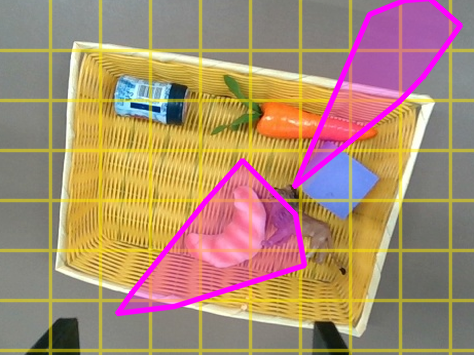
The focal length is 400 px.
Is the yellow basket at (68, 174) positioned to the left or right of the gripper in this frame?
For the yellow basket at (68, 174), it's left.
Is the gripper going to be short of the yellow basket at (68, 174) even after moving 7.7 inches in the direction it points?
Yes.
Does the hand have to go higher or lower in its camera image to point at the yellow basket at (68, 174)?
Up, as the camera sees it.
